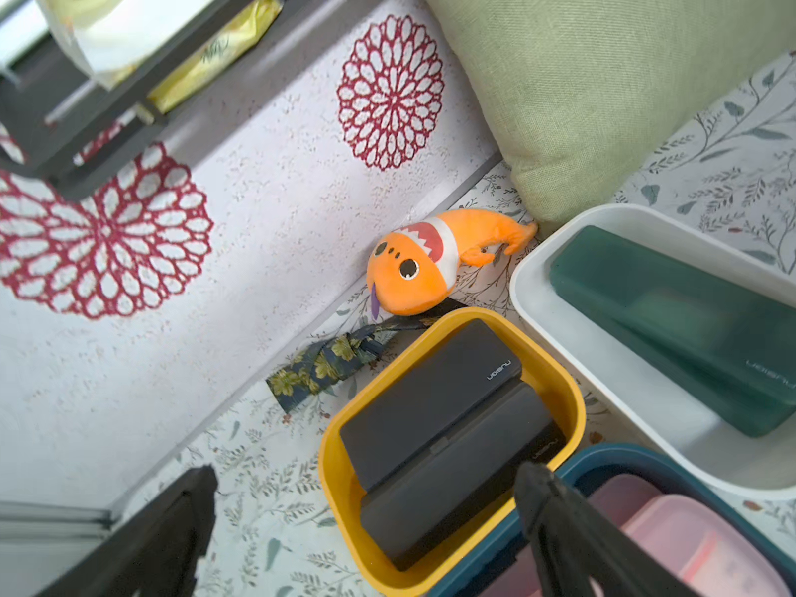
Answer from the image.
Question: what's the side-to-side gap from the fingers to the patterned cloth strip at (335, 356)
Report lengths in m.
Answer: left: 0.053m

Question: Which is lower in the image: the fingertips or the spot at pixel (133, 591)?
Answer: the spot at pixel (133, 591)

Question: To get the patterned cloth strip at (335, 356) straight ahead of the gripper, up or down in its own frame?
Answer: down

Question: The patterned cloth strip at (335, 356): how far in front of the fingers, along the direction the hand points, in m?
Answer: 0.291m

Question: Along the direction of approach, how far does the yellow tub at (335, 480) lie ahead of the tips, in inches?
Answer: 6.4in

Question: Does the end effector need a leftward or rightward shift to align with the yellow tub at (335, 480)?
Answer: left

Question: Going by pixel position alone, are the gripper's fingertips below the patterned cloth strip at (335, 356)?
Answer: yes

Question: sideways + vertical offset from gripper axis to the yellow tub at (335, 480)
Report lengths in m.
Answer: left: 0.042m, then down: 0.225m

